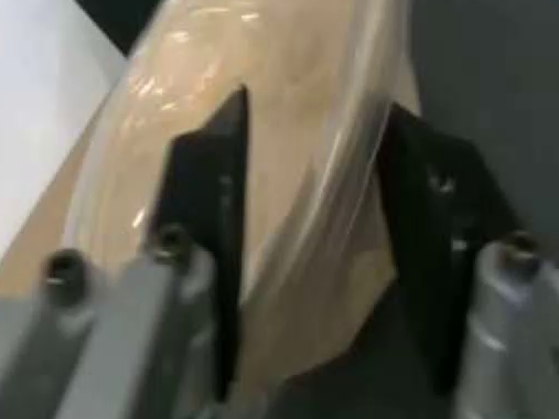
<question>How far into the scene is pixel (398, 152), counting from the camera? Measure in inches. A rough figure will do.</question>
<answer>5 in</answer>
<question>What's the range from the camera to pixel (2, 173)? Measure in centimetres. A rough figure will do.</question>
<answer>59 cm</answer>
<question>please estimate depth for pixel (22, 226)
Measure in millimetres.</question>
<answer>594 mm</answer>
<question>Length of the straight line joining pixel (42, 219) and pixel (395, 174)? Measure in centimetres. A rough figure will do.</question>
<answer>50 cm</answer>
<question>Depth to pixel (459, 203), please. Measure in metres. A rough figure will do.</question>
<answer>0.10 m</answer>
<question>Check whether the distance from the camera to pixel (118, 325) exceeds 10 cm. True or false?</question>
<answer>false</answer>
